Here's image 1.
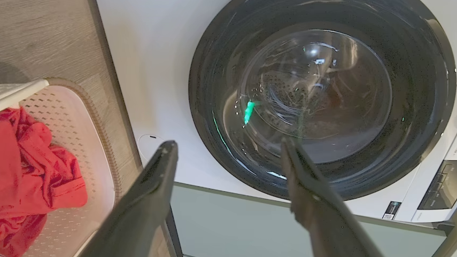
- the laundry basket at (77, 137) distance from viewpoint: 44 cm
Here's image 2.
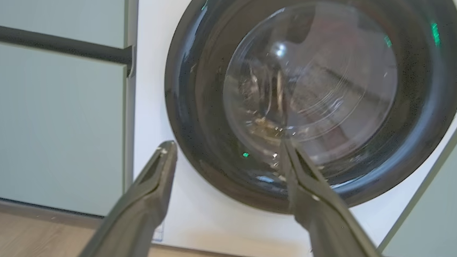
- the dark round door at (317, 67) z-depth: 45 cm
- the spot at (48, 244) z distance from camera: 66 cm
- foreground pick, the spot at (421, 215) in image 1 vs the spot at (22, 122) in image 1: the spot at (22, 122) in image 1
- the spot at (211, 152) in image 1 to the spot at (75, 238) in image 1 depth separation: 17 cm
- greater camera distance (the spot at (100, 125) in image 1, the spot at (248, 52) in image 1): the spot at (248, 52) in image 1
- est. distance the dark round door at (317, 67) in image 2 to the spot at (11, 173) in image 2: 69 cm
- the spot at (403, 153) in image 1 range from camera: 50 cm
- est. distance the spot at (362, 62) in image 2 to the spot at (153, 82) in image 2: 36 cm
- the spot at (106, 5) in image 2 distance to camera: 40 cm
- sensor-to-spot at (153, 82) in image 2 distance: 45 cm
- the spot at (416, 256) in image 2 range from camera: 69 cm
